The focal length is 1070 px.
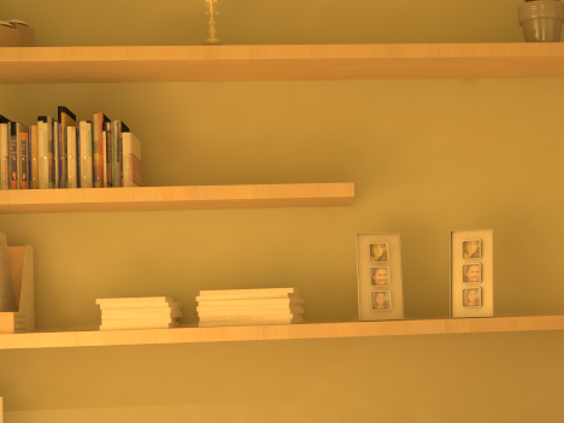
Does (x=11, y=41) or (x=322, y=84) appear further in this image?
(x=322, y=84)

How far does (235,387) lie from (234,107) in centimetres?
87

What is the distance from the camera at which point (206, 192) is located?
121 inches

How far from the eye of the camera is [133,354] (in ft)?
10.9

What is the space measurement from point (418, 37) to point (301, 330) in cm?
104

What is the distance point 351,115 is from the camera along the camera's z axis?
3.39 metres

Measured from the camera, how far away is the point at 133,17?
11.2 ft

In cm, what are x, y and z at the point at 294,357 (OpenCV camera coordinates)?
(4, 45, 332)

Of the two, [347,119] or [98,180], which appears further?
[347,119]

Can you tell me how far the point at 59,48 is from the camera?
311 cm

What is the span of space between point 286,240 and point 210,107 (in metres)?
0.48

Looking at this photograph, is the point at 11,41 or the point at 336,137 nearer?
the point at 11,41

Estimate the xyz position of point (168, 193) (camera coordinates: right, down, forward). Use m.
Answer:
(-0.32, -0.05, 3.07)

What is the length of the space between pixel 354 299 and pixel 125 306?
2.35ft

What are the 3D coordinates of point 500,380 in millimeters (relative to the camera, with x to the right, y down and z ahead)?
(688, 532, 3303)

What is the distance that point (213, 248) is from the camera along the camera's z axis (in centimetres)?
336

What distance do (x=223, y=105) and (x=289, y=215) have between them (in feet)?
1.31

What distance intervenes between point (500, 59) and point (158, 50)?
3.25ft

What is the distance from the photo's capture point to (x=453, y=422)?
329 centimetres

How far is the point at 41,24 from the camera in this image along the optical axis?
3.43 m

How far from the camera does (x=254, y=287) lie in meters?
3.34
